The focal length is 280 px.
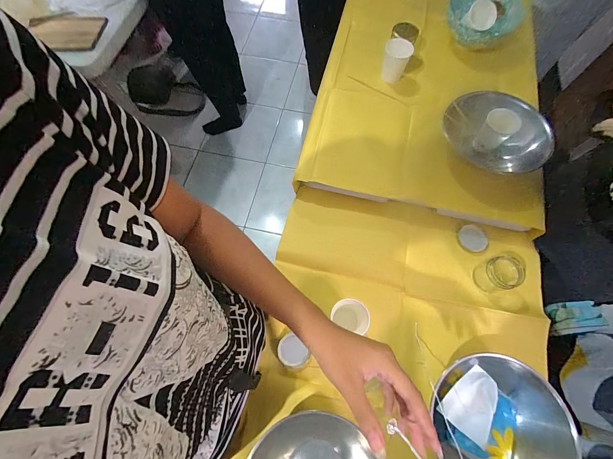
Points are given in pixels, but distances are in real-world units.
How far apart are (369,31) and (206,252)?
871 millimetres

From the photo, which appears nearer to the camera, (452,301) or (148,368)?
(148,368)

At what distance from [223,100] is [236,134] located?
0.853 ft

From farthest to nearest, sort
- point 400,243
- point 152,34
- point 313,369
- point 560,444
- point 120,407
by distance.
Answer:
point 152,34
point 400,243
point 313,369
point 560,444
point 120,407

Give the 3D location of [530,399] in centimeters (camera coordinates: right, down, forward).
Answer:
(36.9, 28.0, 45.9)

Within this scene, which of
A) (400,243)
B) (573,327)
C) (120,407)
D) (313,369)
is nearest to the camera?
(120,407)

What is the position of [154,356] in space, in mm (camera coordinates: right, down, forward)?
(-109, 91, 200)

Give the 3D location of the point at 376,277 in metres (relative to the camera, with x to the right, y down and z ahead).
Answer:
(0.162, 0.112, 0.646)

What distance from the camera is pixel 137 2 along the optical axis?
1.063 meters

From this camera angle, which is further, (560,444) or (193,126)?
(193,126)

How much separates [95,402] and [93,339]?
1.66 inches

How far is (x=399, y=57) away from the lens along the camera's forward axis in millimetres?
724

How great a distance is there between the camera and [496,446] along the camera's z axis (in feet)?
1.597

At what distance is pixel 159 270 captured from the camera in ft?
0.659

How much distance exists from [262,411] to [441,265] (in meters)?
0.505

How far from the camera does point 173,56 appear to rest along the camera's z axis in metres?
1.596

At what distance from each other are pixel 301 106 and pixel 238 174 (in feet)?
1.853

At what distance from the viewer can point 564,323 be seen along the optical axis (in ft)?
3.379

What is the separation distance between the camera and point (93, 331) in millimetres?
168

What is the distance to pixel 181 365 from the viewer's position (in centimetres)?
22.5

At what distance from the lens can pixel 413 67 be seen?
32.38 inches

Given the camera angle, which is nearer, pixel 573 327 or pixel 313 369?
pixel 313 369

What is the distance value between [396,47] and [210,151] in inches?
46.37
